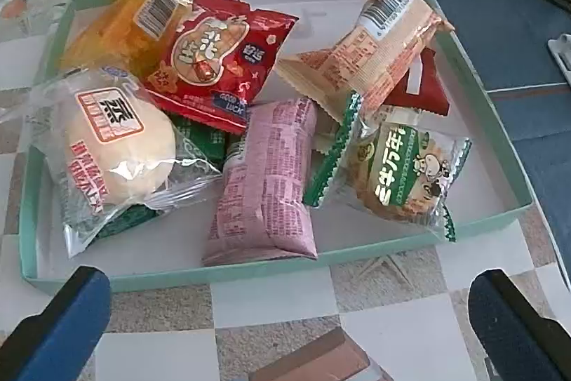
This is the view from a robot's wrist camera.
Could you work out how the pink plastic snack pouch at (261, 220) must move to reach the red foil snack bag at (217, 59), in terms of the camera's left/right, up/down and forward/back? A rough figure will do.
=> 3 centimeters to the left / 8 centimeters up / 3 centimeters forward
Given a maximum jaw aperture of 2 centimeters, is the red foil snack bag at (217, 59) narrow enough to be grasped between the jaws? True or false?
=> false
